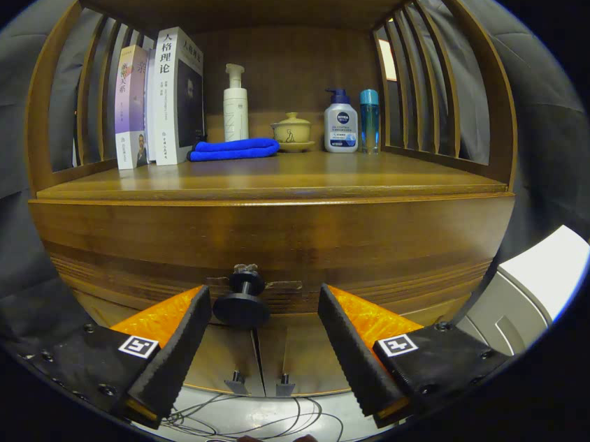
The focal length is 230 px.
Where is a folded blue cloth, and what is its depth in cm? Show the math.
Pixel: (235, 149)
Edges: (190, 152), (279, 146)
Size in pixels = √((279 − 190)² + (152 − 146)²) = 89 px
Actual size ≈ 13.6 cm
Distance = focal length × actual size ÷ size in pixels = 230 × 13.6 ÷ 89 = 35.1 cm
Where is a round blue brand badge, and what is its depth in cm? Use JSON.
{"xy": [342, 116], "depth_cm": 38.2}
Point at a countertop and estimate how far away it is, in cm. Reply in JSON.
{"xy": [305, 180], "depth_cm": 18.1}
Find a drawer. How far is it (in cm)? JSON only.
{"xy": [270, 246], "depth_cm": 16.2}
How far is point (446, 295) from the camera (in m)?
0.179
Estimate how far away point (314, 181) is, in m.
0.176
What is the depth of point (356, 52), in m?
0.416
